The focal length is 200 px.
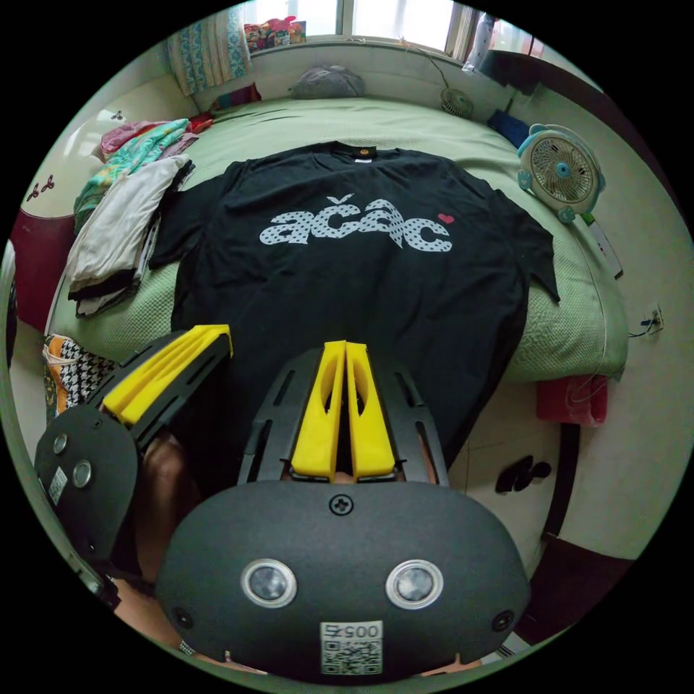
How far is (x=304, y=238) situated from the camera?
24.6cm

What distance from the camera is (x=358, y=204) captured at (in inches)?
10.18

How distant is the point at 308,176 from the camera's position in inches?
10.57

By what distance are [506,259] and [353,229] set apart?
0.785 feet

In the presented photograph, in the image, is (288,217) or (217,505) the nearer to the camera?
(217,505)

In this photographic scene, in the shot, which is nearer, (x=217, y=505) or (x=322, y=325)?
(x=217, y=505)

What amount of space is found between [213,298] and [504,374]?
44.0 cm

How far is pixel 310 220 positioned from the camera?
255 mm

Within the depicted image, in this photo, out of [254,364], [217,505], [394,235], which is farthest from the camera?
[394,235]

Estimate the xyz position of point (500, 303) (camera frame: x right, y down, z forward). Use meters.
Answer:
(0.205, -0.066, 0.224)

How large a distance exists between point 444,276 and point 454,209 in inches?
5.87

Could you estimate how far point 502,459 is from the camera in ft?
2.067

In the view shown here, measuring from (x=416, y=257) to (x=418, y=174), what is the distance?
0.683 ft

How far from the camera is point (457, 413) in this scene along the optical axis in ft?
0.667

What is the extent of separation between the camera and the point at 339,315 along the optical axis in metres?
0.222

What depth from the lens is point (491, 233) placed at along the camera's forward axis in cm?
24.7

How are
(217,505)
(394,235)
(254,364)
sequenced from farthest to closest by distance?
(394,235)
(254,364)
(217,505)

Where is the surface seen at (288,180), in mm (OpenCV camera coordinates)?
(-106, -296, 265)

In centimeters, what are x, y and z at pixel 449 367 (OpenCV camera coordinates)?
(11.4, 1.8, 21.4)

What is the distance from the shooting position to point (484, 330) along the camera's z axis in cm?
22.1

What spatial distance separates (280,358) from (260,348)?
0.027 m

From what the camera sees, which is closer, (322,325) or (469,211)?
(322,325)

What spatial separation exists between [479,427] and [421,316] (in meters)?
0.698
